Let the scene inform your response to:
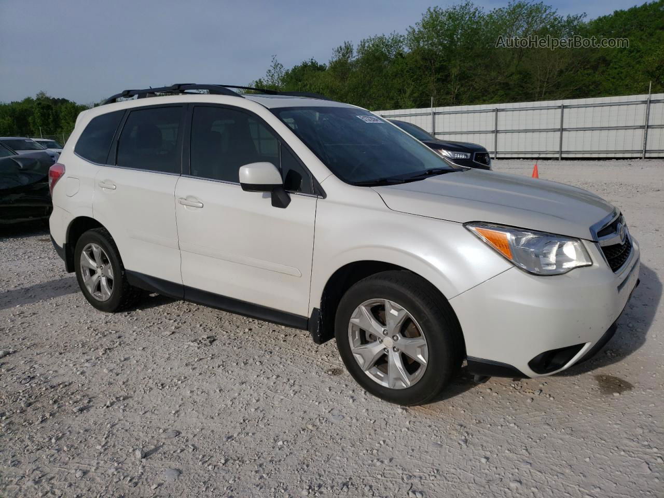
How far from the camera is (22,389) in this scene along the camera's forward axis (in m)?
3.54

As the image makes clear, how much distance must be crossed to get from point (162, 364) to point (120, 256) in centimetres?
118

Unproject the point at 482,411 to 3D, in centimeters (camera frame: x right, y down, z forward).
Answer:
(87, 94, 312)

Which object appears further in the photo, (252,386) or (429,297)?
(252,386)

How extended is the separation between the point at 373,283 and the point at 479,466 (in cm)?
108

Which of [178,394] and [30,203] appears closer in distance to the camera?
[178,394]

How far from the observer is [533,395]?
328cm

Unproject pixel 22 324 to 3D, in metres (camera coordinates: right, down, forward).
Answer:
(-2.73, 0.66, 4.75)

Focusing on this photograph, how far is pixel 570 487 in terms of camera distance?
8.03 ft

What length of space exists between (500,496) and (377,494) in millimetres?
549

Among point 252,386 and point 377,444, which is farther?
point 252,386

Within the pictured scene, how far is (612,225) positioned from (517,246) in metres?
0.92

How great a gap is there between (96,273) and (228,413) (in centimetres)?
236

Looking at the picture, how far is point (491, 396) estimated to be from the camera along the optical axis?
3279 millimetres

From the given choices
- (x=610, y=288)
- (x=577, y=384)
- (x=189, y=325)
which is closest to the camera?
(x=610, y=288)

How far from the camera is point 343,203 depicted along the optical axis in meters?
3.19

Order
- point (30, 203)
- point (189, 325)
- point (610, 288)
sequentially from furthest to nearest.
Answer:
point (30, 203) > point (189, 325) > point (610, 288)

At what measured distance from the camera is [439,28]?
1719 inches

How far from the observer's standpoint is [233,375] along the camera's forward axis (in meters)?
3.66

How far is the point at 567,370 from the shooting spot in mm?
3521

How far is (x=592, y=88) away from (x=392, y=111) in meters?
19.5

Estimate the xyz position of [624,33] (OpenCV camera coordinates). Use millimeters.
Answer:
(26010, -19145, 47906)

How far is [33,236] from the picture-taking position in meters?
8.88
